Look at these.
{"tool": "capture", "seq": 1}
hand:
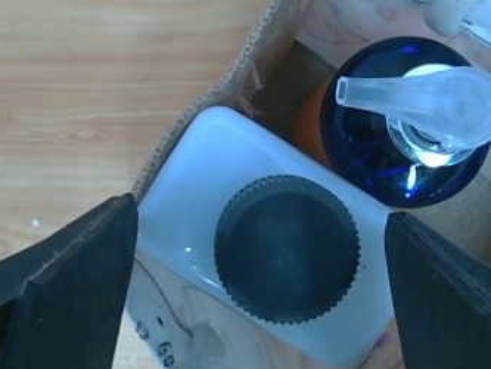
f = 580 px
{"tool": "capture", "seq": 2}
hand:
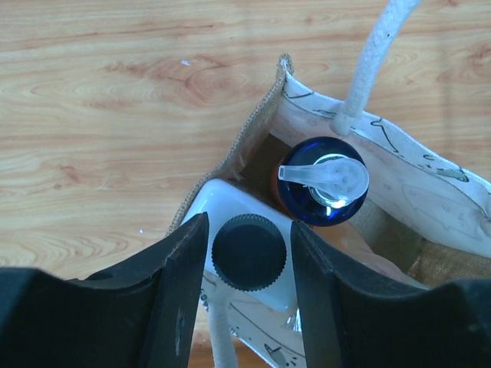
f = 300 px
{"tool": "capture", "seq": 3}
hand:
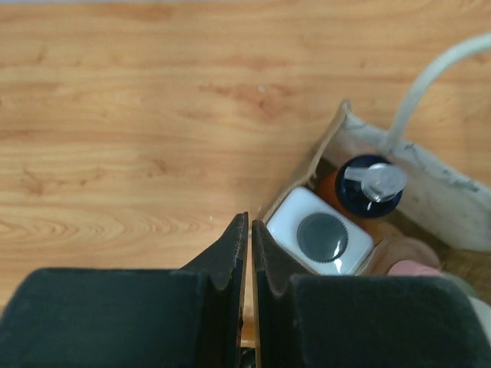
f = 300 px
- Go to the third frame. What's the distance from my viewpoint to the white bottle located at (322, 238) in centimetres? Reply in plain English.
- About 20.8cm.
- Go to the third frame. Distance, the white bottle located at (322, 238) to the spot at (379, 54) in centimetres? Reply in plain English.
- They're about 30.5cm apart.
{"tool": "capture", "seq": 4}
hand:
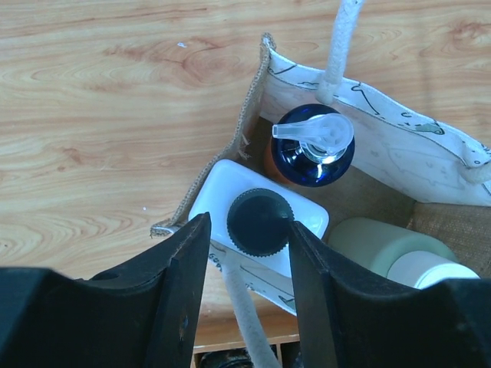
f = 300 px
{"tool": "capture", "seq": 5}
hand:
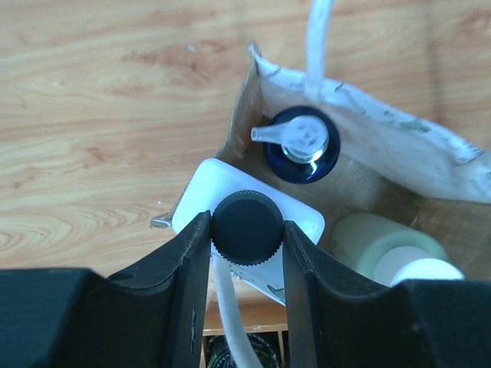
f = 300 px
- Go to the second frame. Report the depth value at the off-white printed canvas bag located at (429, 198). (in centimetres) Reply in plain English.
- About 21.4cm from the camera.
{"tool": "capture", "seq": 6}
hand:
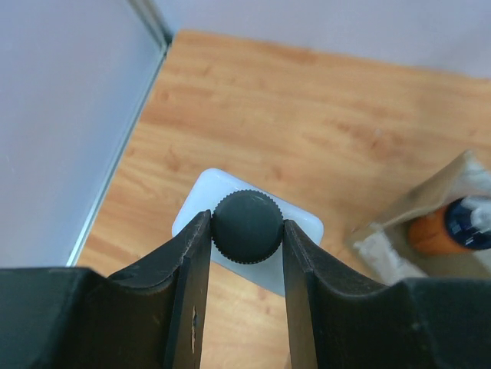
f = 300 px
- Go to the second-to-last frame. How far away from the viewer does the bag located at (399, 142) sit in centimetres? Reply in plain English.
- Somewhere near 23.4cm.
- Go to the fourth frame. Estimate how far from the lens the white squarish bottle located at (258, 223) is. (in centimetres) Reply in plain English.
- It's roughly 14.8cm from the lens.
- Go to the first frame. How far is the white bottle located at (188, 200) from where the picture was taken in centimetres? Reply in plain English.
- It's 14.9cm away.
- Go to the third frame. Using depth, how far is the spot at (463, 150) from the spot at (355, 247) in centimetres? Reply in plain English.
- ~26.5cm
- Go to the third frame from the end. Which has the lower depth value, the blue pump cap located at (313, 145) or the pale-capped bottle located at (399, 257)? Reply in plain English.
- I'd say the blue pump cap.
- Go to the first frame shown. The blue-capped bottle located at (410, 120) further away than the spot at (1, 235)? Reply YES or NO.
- NO.
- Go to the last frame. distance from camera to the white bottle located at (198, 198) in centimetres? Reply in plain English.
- About 16.9cm from the camera.
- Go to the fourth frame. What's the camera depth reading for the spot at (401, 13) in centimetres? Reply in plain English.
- 32.8cm, roughly.
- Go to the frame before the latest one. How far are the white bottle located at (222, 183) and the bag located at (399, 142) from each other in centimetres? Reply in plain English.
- Best guess: 14.8cm.
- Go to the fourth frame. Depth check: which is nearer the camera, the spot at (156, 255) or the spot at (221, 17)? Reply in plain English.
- The spot at (156, 255) is closest.
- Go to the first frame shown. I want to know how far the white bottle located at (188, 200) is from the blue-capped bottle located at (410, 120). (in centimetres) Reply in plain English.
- Around 5.9cm, point to point.
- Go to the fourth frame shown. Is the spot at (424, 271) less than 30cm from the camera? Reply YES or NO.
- YES.
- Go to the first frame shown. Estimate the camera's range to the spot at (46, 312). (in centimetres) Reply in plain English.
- I'd estimate 9.1cm.
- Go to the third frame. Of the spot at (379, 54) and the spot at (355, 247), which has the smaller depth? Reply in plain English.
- the spot at (355, 247)
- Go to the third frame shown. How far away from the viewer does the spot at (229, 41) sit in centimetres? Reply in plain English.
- 41.0cm, roughly.
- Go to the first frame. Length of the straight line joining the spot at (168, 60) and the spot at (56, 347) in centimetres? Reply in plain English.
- Approximately 23.4cm.
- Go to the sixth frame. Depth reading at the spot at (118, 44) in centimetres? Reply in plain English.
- 53.6cm.
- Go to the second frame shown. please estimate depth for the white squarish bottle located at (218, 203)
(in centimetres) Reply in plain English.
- That's 15.2cm.
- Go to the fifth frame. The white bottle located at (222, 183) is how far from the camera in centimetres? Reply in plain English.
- The white bottle located at (222, 183) sits about 18.0cm away.
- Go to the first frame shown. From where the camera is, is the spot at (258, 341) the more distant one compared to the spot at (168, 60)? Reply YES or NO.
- NO.
